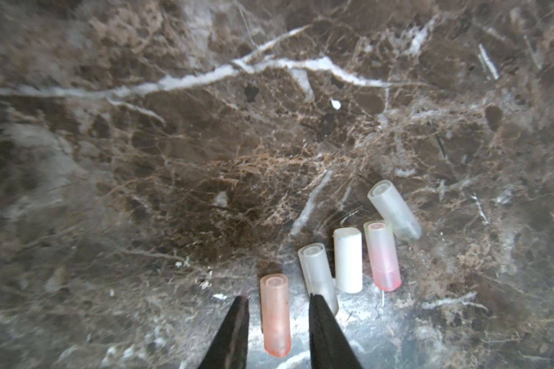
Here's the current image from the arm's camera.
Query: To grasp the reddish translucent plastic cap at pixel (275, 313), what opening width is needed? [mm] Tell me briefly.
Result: In reality, the reddish translucent plastic cap at pixel (275, 313) is 15 mm wide.
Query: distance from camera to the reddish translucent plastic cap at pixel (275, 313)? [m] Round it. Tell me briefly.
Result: The reddish translucent plastic cap at pixel (275, 313) appears at a camera distance of 0.11 m.
